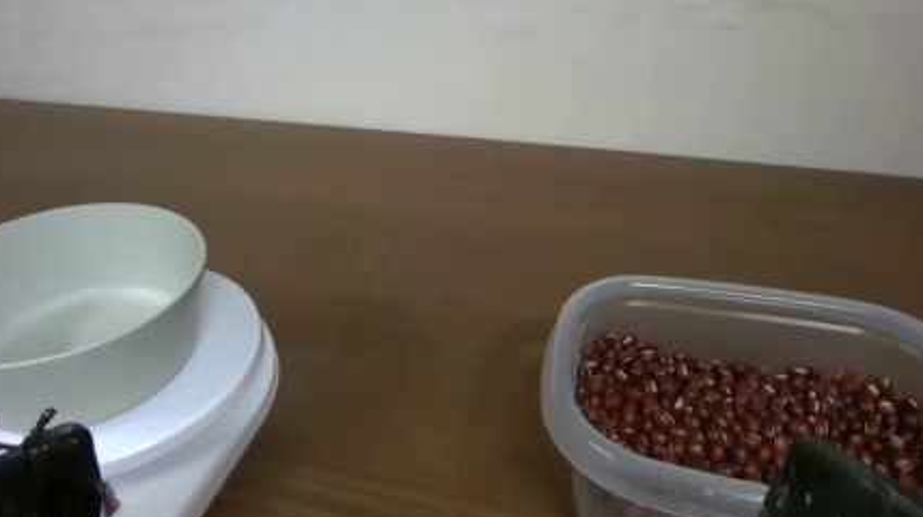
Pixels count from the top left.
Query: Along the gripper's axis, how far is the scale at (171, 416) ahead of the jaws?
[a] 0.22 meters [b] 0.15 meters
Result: [b]
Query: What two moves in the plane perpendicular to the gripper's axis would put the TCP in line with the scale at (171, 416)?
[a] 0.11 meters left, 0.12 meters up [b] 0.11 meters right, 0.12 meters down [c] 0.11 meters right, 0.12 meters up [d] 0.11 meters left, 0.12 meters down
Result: [d]
